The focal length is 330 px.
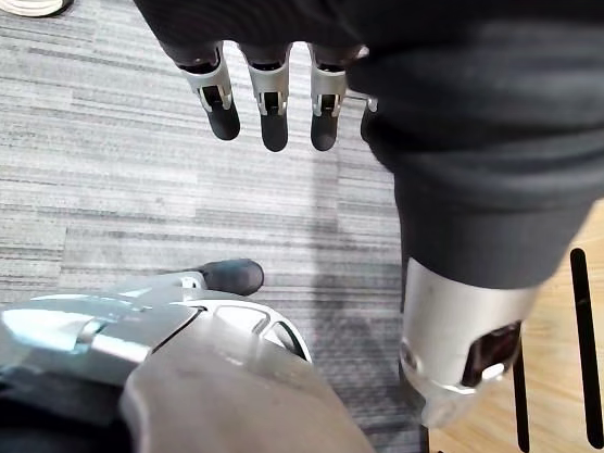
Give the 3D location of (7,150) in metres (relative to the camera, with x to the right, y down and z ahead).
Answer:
(-0.477, -0.123, 0.542)

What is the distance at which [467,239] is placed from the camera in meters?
0.06

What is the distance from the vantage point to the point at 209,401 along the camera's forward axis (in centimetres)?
12.2

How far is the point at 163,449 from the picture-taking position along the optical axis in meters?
0.10

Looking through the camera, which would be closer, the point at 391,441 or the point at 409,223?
the point at 409,223

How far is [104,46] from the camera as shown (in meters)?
0.60

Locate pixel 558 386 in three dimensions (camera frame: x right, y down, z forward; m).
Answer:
(0.265, 0.164, 0.334)

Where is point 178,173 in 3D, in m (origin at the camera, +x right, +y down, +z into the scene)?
(-0.220, -0.095, 0.592)

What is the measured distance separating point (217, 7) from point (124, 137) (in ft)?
1.95

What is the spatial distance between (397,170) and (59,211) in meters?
0.63

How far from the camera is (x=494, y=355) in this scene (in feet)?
0.26

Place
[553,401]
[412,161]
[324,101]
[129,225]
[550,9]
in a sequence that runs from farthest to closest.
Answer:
[129,225] > [553,401] > [324,101] > [412,161] > [550,9]

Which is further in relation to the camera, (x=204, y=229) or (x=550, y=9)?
(x=204, y=229)

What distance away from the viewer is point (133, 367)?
0.14m

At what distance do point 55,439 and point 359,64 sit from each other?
0.16 m

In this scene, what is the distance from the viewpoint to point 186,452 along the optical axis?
0.10m

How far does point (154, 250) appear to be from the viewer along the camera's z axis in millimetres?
560

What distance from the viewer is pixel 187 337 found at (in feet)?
0.56

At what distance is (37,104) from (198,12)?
0.66 meters

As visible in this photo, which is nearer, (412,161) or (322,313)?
(412,161)

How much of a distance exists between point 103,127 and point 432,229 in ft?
2.15

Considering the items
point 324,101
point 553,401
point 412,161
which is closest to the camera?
point 412,161
